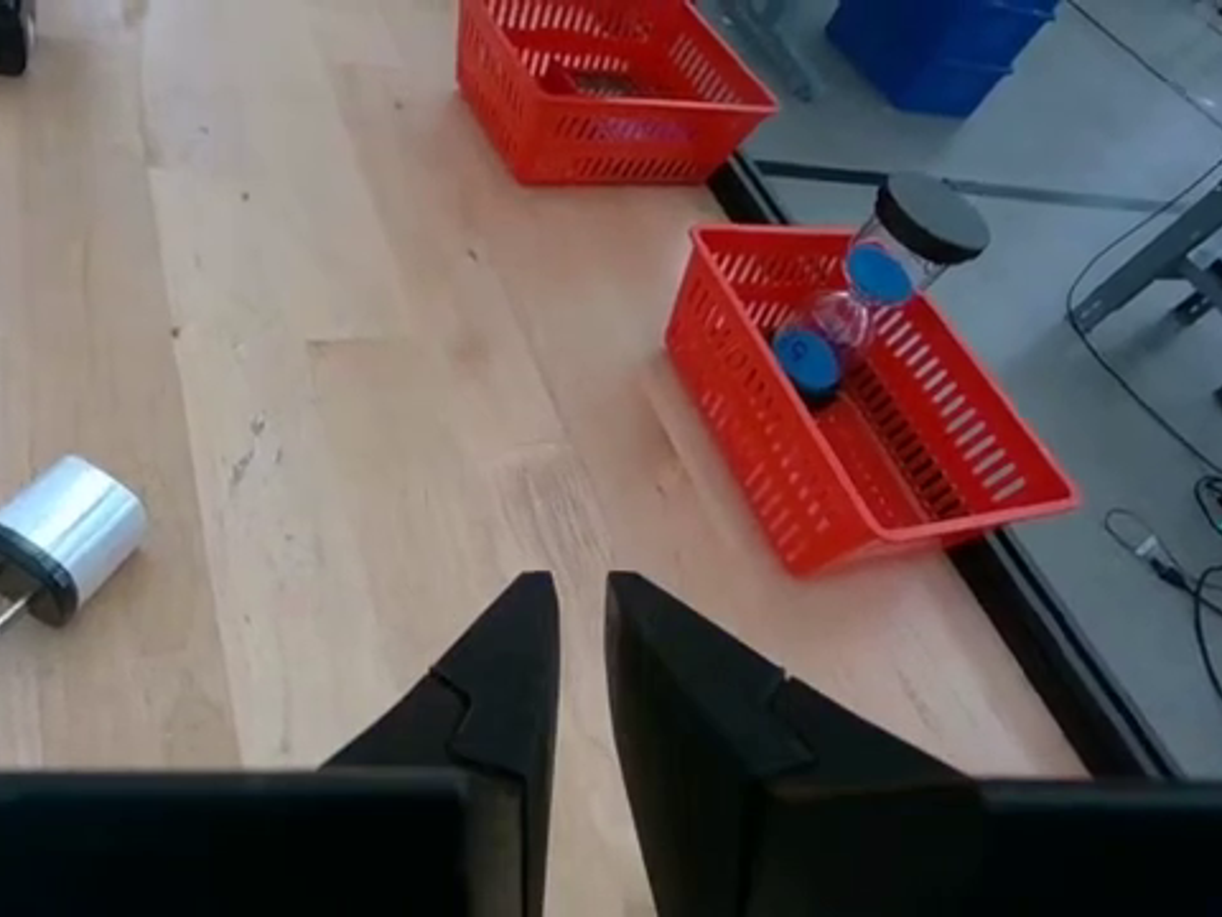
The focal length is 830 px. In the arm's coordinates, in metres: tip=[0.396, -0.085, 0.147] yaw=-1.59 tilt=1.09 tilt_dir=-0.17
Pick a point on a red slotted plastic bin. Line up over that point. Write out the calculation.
Red slotted plastic bin: at (915, 467)
Spot straight below the gripper: (395, 881)
Offset right in the image ≈ 0.213 m
Offset up in the image ≈ 0.178 m
Image right, in the arm's axes = (cos(yaw), sin(yaw)) = (cos(-1.59), sin(-1.59)) = (-0.019, -1.000)
Image up, in the arm's axes = (-sin(yaw), cos(yaw)) = (1.000, -0.019)
Move = offset right × image right + offset up × image up = 0.213 × (-0.019, -1.000) + 0.178 × (1.000, -0.019) = (0.174, -0.216) m
New position = tip + move = (0.396, -0.085) + (0.174, -0.216) = (0.570, -0.301) m
Length of the move = √(0.174² + (-0.216)²) = 0.277 m
Lined up before moving (within 0.02 m)? 0.277 ≥ 0.02, so no
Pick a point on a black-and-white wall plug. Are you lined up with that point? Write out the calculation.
Black-and-white wall plug: at (54, 543)
Spot straight below the gripper: (395, 881)
Offset right in the image ≈ -0.101 m
Offset up in the image ≈ 0.065 m
Image right, in the arm's axes = (cos(yaw), sin(yaw)) = (cos(-1.59), sin(-1.59)) = (-0.019, -1.000)
Image up, in the arm's axes = (-sin(yaw), cos(yaw)) = (1.000, -0.019)
Move = offset right × image right + offset up × image up = -0.101 × (-0.019, -1.000) + 0.065 × (1.000, -0.019) = (0.067, 0.100) m
New position = tip + move = (0.396, -0.085) + (0.067, 0.100) = (0.463, 0.015) m
Length of the move = √(0.067² + 0.100²) = 0.120 m
Lined up (within 0.02 m)? 0.120 ≥ 0.02, so no
